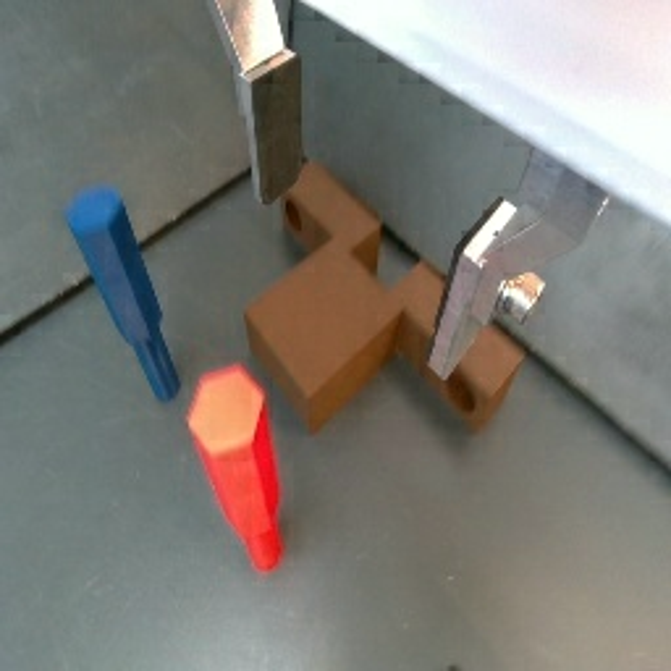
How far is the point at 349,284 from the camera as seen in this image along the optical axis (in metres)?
0.244

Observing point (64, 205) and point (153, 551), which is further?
point (64, 205)

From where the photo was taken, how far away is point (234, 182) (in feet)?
1.116

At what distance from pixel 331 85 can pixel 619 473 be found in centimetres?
28.5

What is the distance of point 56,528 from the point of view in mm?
204

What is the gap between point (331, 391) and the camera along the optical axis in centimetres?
22.1

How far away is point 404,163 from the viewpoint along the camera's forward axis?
29.9 centimetres

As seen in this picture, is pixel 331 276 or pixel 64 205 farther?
pixel 64 205

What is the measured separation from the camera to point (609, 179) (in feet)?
0.204

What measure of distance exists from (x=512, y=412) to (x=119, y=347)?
0.794 ft

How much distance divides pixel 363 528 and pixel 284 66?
0.161 meters

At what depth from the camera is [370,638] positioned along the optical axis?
0.598 feet

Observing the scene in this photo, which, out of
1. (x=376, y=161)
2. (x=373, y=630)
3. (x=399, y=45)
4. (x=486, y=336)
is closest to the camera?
(x=399, y=45)

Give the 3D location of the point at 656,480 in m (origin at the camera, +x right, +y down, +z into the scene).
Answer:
(0.177, 0.057, 0.218)

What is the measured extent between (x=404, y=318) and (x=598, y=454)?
4.76 inches

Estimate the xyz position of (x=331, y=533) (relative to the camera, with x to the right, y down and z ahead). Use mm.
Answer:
(2, 73, 205)

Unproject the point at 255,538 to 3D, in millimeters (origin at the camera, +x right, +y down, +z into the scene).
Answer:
(-29, 61, 166)

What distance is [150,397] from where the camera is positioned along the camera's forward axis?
0.241m

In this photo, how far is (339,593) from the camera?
0.191 metres

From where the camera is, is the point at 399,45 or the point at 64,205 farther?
the point at 64,205

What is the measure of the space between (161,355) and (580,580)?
0.227 m

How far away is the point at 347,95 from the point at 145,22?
15.2 cm

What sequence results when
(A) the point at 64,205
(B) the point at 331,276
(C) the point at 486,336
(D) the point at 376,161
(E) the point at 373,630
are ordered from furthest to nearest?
(D) the point at 376,161 → (A) the point at 64,205 → (B) the point at 331,276 → (C) the point at 486,336 → (E) the point at 373,630
